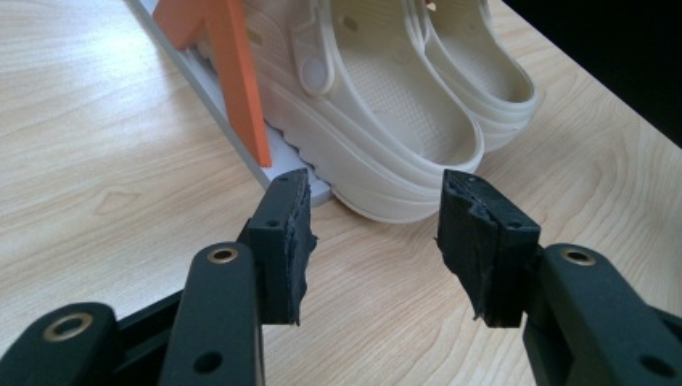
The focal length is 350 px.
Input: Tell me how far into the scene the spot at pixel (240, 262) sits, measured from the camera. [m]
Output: 0.069 m, roughly.
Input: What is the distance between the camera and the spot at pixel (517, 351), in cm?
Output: It's 20.7 cm away.
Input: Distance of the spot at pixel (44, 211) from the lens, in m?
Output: It's roughly 0.163 m from the lens.
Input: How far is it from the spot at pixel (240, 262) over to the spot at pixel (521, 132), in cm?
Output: Best guess: 35.0 cm.
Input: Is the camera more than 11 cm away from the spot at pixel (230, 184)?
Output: yep
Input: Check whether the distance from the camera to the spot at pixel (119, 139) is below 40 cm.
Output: yep
